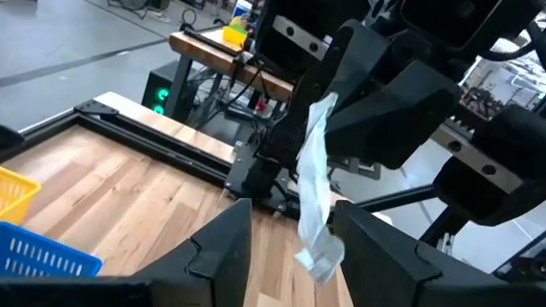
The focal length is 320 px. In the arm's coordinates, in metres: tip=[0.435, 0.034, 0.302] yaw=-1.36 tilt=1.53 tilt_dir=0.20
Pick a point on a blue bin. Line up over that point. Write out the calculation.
Blue bin: pixel (7, 251)
Spot straight below the gripper: (295, 218)
Offset right in the picture ≈ -0.193 m
Offset up in the picture ≈ 0.169 m (measured parallel to the ground, though from here the point appears below the landing spot)
Picture right, in the arm's axes = (cos(yaw), sin(yaw)) = (cos(-1.36), sin(-1.36)) = (0.209, -0.978)
Picture up, in the arm's axes = (-sin(yaw), cos(yaw)) = (0.978, 0.209)
Move = offset right · picture right + offset up · picture up = -0.193 · (0.209, -0.978) + 0.169 · (0.978, 0.209) = (0.125, 0.224) m
New position = tip + move = (0.435, 0.034) + (0.125, 0.224) = (0.560, 0.258) m
Distance to move = √(0.125² + 0.224²) = 0.257 m
Lined up to begin with (within 0.02 m)? 0.257 ≥ 0.02, so no
